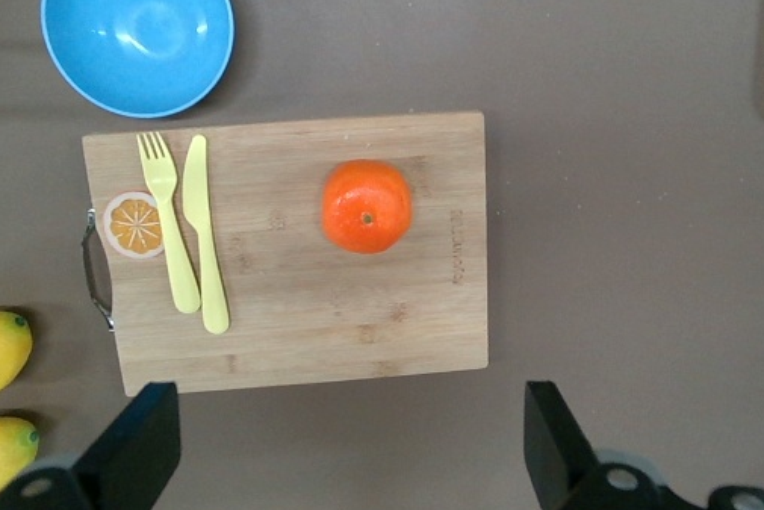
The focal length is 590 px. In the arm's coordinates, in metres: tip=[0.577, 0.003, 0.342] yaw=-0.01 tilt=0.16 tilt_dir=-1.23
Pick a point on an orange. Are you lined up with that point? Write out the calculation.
Orange: at (366, 197)
Going straight down, the gripper lands at: (355, 152)
Offset right in the image ~ 0.008 m
Offset up in the image ~ -0.023 m
Image right, in the arm's axes = (cos(yaw), sin(yaw)) = (cos(-0.01), sin(-0.01)) = (1.000, -0.010)
Image up, in the arm's axes = (-sin(yaw), cos(yaw)) = (0.010, 1.000)
Move = offset right * image right + offset up * image up = 0.008 * (1.000, -0.010) + (-0.023) * (0.010, 1.000) = (0.008, -0.023) m
New position = tip + move = (0.577, 0.003) + (0.008, -0.023) = (0.585, -0.020) m
Length of the move = sqrt(0.008**2 + (-0.023)**2) = 0.024 m
Lined up (within 0.02 m)? 0.024 >= 0.02, so no
